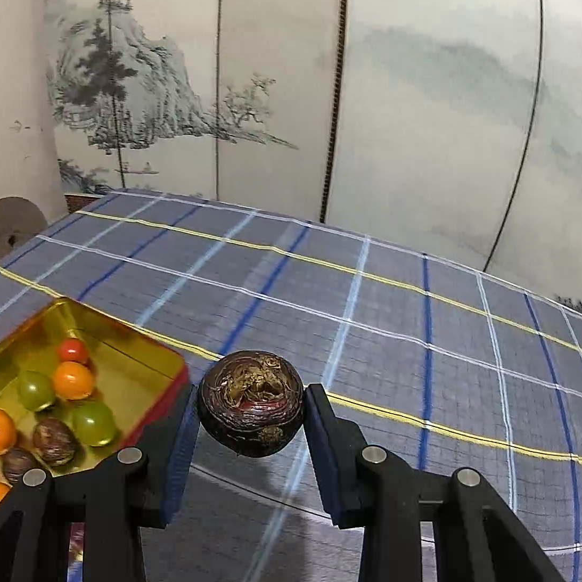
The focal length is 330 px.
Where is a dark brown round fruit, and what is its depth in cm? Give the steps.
Location: (251, 401)
Edge pixels: (198, 393), (303, 412)
Span in the image = sqrt((303 - 198)^2 + (412 - 393)^2) = 107 px
Real span ≈ 3.8 cm
Depth = focal length * real span / span in the image = 330 * 3.8 / 107 = 11.7 cm
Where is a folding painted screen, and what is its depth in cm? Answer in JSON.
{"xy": [412, 106], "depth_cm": 60.2}
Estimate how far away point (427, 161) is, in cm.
66.9
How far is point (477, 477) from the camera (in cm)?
6.2
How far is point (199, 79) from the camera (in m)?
0.952
